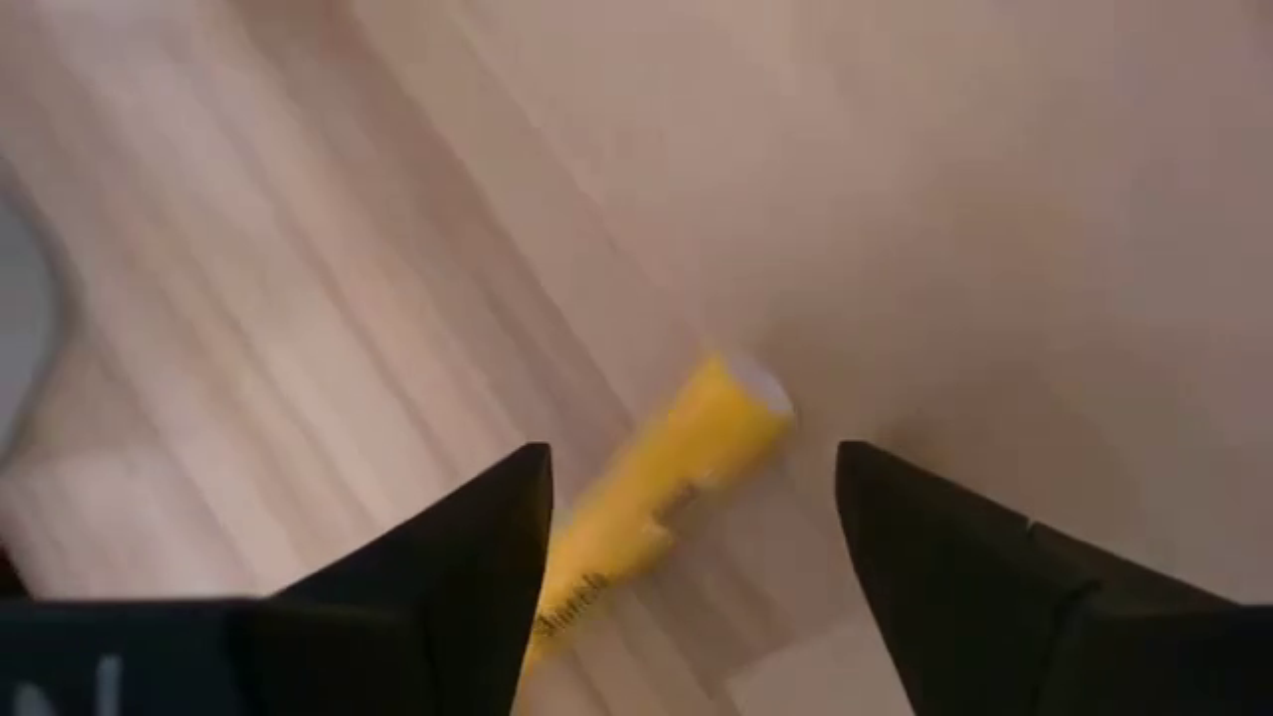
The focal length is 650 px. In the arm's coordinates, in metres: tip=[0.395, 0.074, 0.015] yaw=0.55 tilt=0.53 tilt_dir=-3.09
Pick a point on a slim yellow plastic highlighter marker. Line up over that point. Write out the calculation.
Slim yellow plastic highlighter marker: pixel (657, 484)
Where the gripper would land: (715, 467)
Gap right in the picture ≈ -0.011 m
Gap up in the picture ≈ -0.004 m
Picture right, in the arm's axes = (cos(yaw), sin(yaw)) = (cos(0.55), sin(0.55)) = (0.853, 0.523)
Picture up, in the arm's axes = (-sin(yaw), cos(yaw)) = (-0.523, 0.853)
Move = gap right × picture right + gap up × picture up = -0.011 × (0.853, 0.523) + (-0.004) × (-0.523, 0.853) = (-0.007, -0.009) m
Target = tip + move = (0.395, 0.074) + (-0.007, -0.009) = (0.388, 0.065) m
Length of the move = √((-0.007)² + (-0.009)²) = 0.011 m
Lined up before moving (within 0.02 m)? 0.011 < 0.02, so yes
